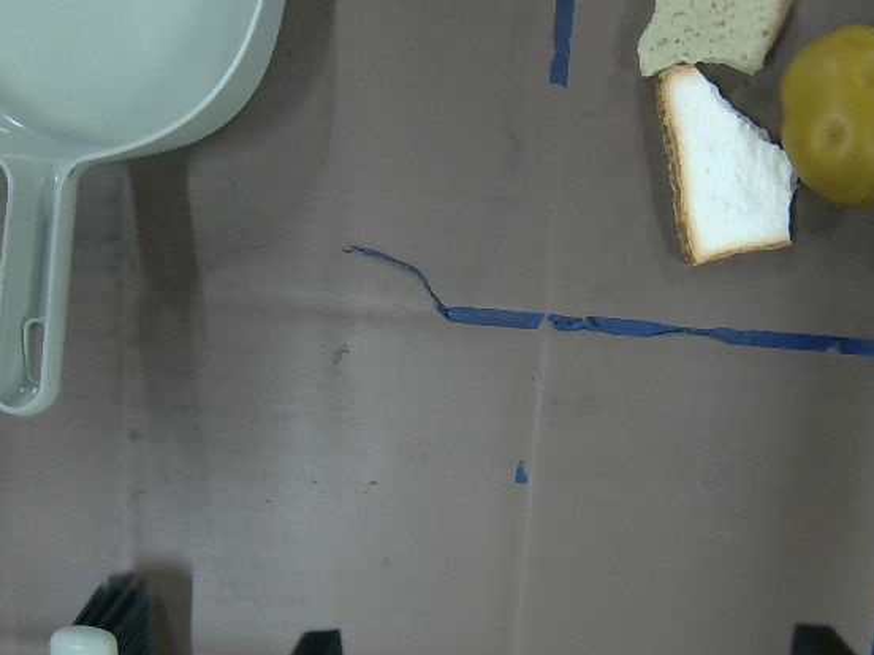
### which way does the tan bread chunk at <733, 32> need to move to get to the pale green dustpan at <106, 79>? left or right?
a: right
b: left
b: left

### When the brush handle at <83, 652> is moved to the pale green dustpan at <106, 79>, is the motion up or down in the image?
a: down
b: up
b: up

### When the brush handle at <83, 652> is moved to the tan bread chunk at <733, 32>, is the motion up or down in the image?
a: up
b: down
a: up

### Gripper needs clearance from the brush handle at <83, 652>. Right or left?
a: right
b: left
a: right

